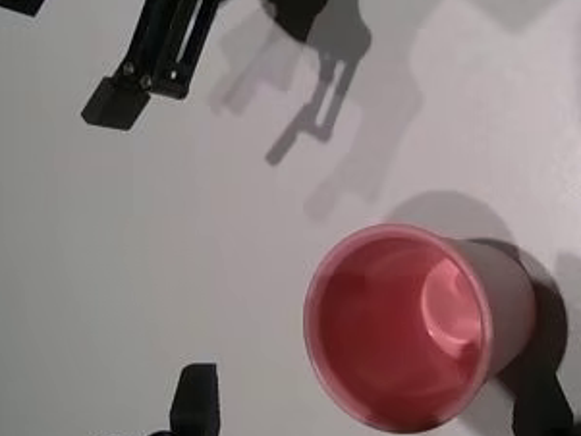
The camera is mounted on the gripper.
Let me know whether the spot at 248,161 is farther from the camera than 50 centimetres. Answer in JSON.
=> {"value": false}
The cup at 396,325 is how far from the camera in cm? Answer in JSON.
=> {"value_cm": 30.2}
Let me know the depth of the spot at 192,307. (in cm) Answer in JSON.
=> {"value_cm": 39.9}
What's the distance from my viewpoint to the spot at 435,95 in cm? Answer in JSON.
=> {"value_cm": 32.4}
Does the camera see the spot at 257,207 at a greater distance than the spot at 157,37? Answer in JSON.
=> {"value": true}
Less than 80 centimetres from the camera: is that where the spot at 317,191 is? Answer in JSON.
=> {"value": true}
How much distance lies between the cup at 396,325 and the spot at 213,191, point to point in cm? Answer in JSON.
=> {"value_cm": 13.4}
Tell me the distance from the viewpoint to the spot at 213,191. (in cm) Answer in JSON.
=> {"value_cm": 39.2}
